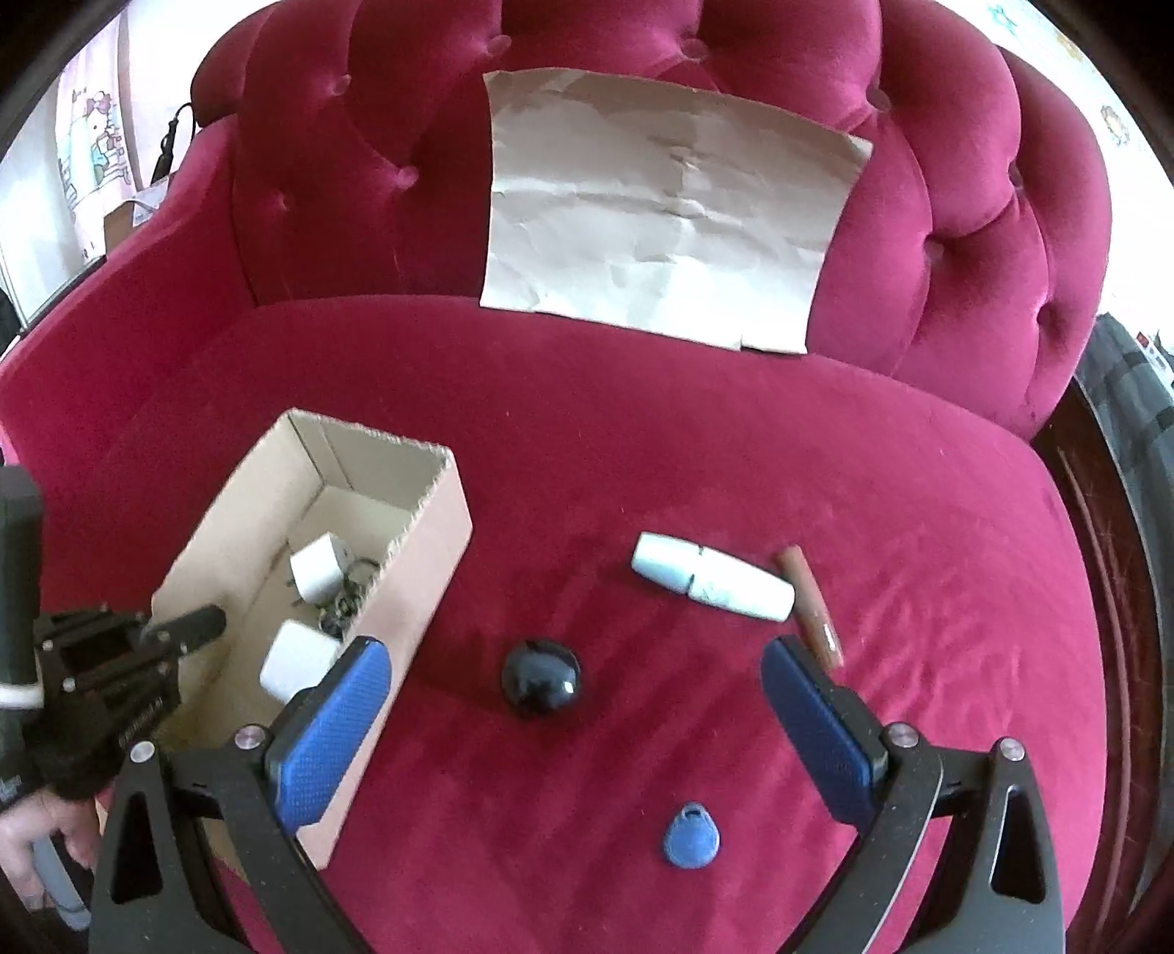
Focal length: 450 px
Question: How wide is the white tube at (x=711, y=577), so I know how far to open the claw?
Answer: 27 mm

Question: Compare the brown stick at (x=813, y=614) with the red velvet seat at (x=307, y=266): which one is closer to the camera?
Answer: The brown stick

